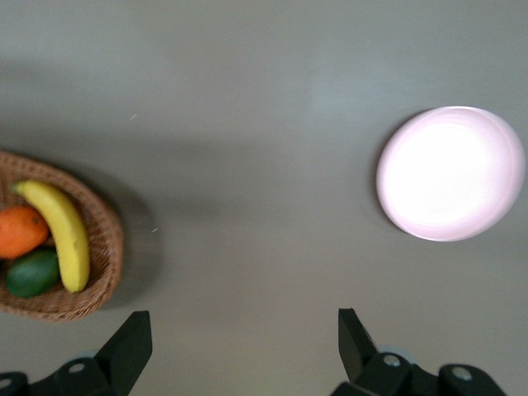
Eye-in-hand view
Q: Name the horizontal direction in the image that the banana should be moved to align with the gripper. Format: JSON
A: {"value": "right"}
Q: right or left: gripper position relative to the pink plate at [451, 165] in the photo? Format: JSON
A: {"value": "left"}
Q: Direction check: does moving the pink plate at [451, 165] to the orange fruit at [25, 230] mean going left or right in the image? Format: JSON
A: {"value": "left"}
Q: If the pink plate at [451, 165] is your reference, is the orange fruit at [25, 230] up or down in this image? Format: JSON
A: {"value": "down"}
